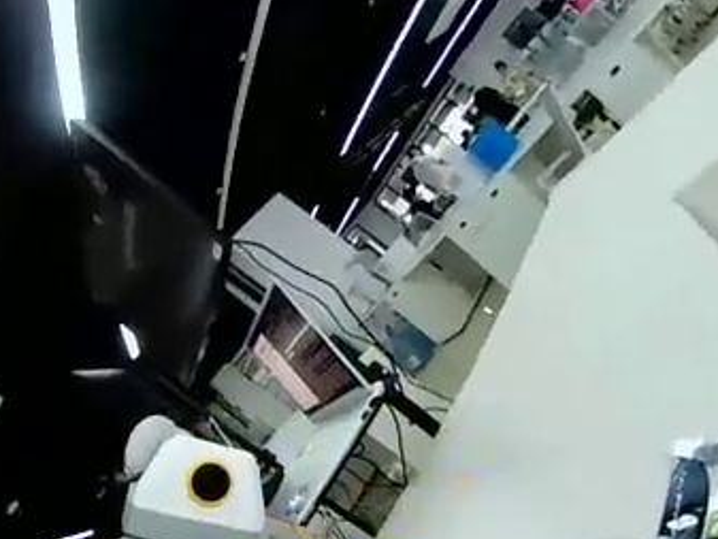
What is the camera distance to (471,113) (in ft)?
17.96

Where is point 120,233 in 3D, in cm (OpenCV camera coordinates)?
(-42.0, -8.0, 72.0)

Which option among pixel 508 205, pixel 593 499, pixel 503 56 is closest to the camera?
pixel 593 499

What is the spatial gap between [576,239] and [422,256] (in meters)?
2.80

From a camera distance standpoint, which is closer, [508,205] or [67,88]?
[67,88]

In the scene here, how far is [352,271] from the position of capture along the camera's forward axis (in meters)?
4.40

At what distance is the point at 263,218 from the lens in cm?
500.6

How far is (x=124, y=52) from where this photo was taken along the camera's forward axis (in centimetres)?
207.8

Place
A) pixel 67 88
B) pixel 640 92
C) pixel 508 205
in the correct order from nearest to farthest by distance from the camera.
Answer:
pixel 67 88
pixel 640 92
pixel 508 205

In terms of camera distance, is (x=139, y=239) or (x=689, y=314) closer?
(x=689, y=314)

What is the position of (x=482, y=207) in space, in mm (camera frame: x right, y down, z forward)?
(804, -423, 2849)

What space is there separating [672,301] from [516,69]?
5404 mm

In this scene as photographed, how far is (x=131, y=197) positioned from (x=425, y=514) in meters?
0.63

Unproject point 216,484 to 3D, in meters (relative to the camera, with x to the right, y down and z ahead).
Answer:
(-0.076, 0.114, 0.211)

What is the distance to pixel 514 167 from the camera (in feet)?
8.62

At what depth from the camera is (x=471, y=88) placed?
544.7 centimetres

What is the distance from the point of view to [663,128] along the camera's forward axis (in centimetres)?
68.5

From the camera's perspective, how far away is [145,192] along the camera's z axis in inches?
23.32

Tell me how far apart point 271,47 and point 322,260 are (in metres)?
2.29

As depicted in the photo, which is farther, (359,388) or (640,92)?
(640,92)

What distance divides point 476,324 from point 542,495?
332.3 centimetres

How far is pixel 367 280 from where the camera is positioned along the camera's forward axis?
4.34m

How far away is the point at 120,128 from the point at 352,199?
3387 mm
